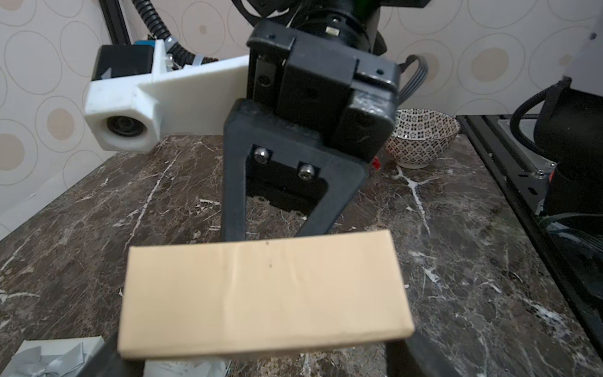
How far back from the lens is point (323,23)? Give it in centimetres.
17.3 cm.
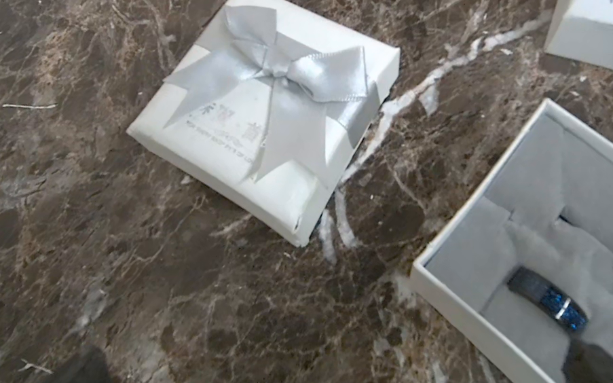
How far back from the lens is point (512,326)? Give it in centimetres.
14.5 cm.
